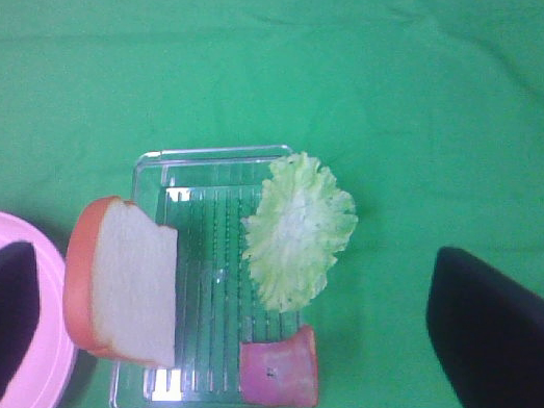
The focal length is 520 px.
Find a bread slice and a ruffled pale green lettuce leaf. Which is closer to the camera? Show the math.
Bread slice: at (120, 254), depth ≈ 33.7 cm
Ruffled pale green lettuce leaf: at (303, 222), depth ≈ 37.6 cm
Compare the depths: 33.7 < 37.6
Answer: bread slice
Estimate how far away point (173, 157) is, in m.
0.435
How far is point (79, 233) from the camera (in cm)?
32.0
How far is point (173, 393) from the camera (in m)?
0.395
